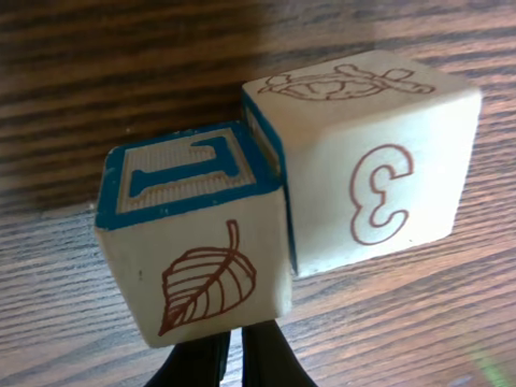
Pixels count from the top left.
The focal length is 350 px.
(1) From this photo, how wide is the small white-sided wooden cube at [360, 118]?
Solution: 3 cm
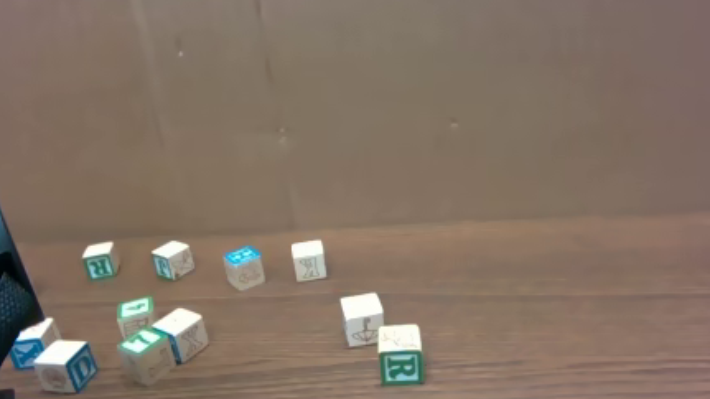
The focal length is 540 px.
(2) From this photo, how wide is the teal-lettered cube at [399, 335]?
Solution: 3 cm
